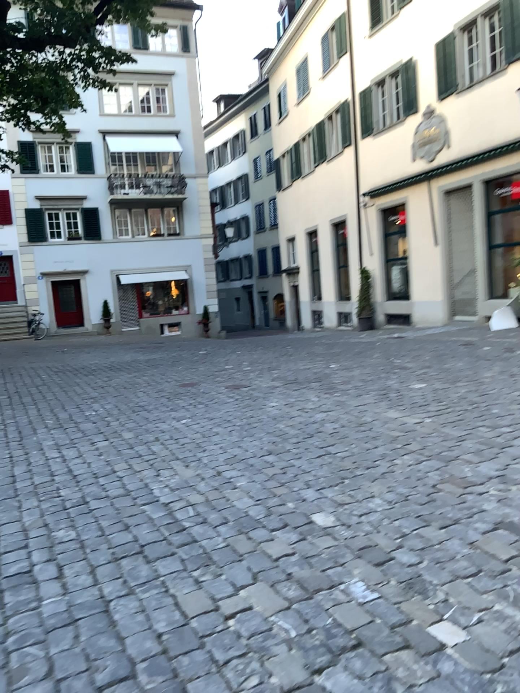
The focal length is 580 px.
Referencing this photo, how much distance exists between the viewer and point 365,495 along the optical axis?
3.34m

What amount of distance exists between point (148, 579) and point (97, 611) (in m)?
0.28

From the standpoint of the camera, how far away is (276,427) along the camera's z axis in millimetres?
4969

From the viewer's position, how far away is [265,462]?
4.03 metres

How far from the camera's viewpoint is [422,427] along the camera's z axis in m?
4.66

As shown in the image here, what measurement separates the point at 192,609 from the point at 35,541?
1145 mm

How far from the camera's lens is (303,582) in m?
2.44

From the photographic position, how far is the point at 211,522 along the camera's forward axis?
10.1 feet

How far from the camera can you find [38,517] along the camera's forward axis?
10.8 ft

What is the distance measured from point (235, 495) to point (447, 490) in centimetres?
123

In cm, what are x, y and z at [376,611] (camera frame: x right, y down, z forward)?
(45, 104, 219)

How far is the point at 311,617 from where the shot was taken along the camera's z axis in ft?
7.18

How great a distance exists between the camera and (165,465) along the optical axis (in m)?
4.08

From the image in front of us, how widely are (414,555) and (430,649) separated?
0.66 m

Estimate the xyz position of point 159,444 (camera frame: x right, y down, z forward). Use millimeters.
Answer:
(-794, 844, 4629)

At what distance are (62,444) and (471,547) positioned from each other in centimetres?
331

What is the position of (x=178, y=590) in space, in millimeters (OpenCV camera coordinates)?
(-338, 1063, 2439)
